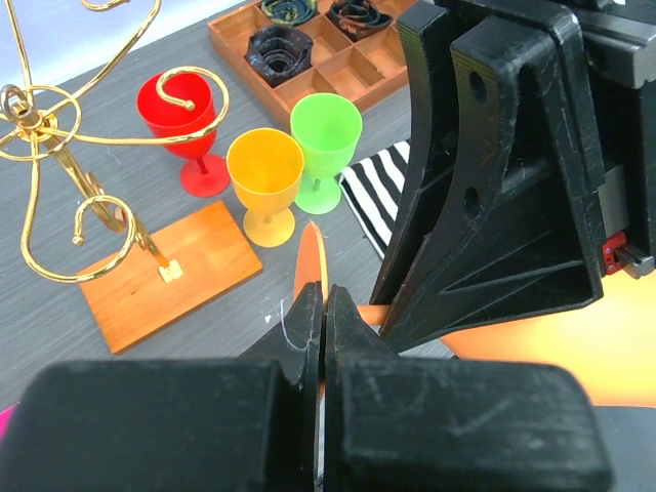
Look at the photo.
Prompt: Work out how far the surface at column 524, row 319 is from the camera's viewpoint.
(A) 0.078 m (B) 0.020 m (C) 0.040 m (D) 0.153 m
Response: D

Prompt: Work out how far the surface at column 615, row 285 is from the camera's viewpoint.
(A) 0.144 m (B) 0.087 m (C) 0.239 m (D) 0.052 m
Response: A

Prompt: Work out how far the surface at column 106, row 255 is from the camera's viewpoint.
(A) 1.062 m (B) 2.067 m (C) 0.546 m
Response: C

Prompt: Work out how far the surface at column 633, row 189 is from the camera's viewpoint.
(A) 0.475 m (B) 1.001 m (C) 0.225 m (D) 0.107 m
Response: D

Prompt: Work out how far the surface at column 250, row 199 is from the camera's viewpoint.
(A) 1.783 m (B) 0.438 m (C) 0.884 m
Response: B

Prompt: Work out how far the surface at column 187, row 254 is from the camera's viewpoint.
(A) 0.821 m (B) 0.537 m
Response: B

